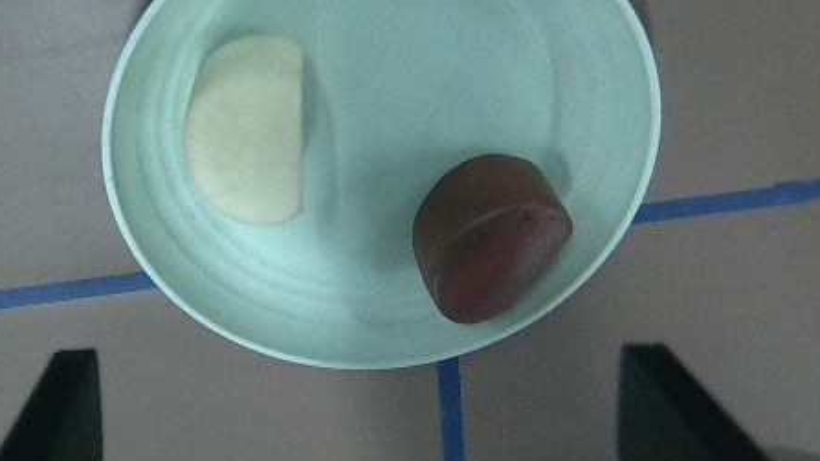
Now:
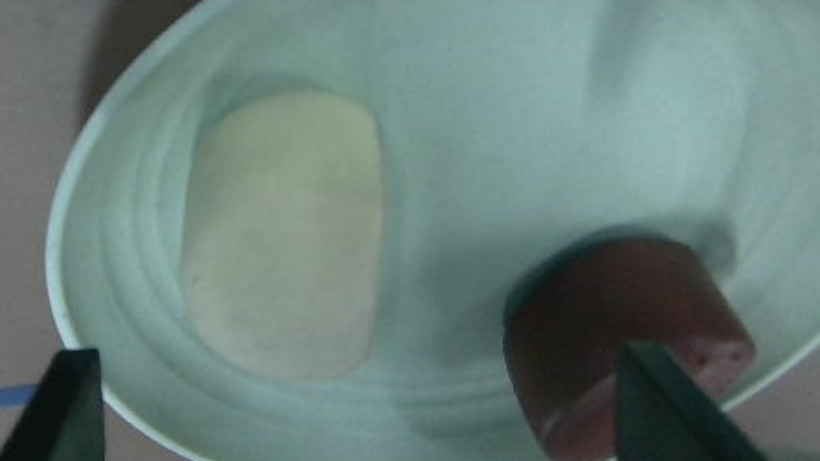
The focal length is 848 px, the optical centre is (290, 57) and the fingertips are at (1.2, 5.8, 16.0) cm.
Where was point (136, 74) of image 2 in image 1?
[156, 5]
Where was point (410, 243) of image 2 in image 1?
[340, 157]
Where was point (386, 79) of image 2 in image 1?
[312, 31]
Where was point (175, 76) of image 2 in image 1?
[182, 20]
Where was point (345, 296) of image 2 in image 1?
[281, 149]
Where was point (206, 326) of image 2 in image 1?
[198, 171]
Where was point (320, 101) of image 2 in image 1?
[269, 38]
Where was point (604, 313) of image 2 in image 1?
[468, 193]
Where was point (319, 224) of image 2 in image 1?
[263, 98]
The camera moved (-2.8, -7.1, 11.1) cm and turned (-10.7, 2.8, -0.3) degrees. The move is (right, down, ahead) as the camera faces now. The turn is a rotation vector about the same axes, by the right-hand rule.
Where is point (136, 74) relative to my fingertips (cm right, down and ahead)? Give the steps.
Same point in image 1: (156, 5)
Lens distortion: small
Corrected for the turn = (156, 5) rotated by (10.7, -2.8, 0.3) degrees = (109, -160)
Parallax in y = -160 - 74 = -234 px
Pixels from centre = -160 - 57 = -217 px
Depth = (focal length * move down - pixels from centre * move ahead) / parallax = (848 * (-7.1) - (-217) * 11.1) / (-234) = (-6020.8 - (-2408.7)) / (-234) = -3612.1 / (-234) = 15.4 cm
Right of the camera = (x - centre x) * depth / focal length = (136 - 290) * 15.4 / 848 = -2.8 cm
Down from the camera = (y - centre y) * depth / focal length = (74 - 57) * 15.4 / 848 = 0.3 cm
From the fingertips = (right, down, depth) - fingertips = (-2.8, 0.3, 15.4) - (1.2, 5.8, 16.0) = (-4.0, -5.5, -0.6) cm
Is that point where the fingertips would close? no
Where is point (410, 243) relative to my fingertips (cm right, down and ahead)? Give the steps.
Same point in image 1: (340, 157)
Lens distortion: small
Corrected for the turn = (340, 157) rotated by (10.7, -2.8, 0.3) degrees = (298, -2)
Parallax in y = -2 - 243 = -245 px
Pixels from centre = -2 - 57 = -59 px
Depth = (focal length * move down - pixels from centre * move ahead) / parallax = (848 * (-7.1) - (-59) * 11.1) / (-245) = (-6020.8 - (-654.9)) / (-245) = -5365.9 / (-245) = 21.9 cm
Right of the camera = (x - centre x) * depth / focal length = (410 - 290) * 21.9 / 848 = 3.1 cm
Down from the camera = (y - centre y) * depth / focal length = (243 - 57) * 21.9 / 848 = 4.8 cm
From the fingertips = (right, down, depth) - fingertips = (3.1, 4.8, 21.9) - (1.2, 5.8, 16.0) = (1.9, -1.0, 5.9) cm
Is that point where the fingertips would close? no
